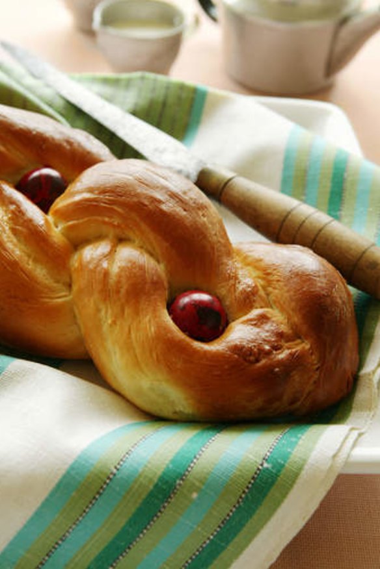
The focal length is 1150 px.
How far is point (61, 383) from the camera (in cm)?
78.6
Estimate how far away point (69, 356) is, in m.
0.84
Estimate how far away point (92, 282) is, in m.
0.80
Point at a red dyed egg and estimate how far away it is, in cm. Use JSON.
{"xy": [198, 315], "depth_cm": 78.7}
